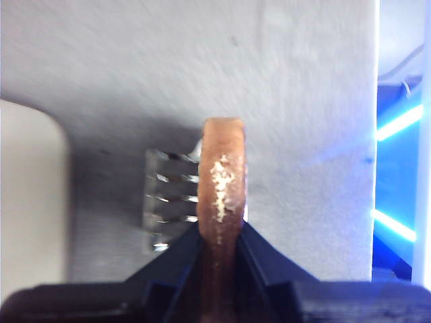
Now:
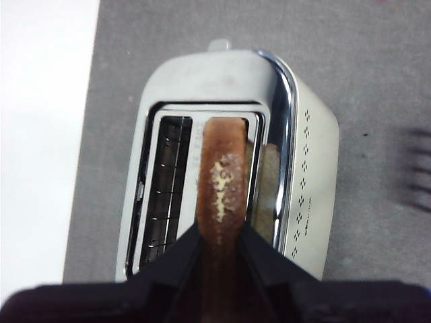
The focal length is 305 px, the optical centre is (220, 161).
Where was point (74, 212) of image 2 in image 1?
out of view
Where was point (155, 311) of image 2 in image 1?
on the gripper
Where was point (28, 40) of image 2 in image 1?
out of view
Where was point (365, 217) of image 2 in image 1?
[107, 246]
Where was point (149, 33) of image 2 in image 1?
out of view
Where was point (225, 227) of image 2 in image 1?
moved
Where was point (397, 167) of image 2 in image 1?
[136, 188]
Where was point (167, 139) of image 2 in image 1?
out of view
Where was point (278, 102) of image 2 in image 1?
out of view
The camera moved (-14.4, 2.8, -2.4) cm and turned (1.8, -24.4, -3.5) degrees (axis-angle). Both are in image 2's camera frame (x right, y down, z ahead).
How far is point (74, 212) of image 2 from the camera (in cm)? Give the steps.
Same point in image 1: out of view, so can't triangulate
Estimated depth ≈ 62.1 cm
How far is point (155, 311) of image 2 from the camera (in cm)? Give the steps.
Same point in image 1: it moves with the camera, so can't triangulate
Estimated depth ≈ 6.1 cm
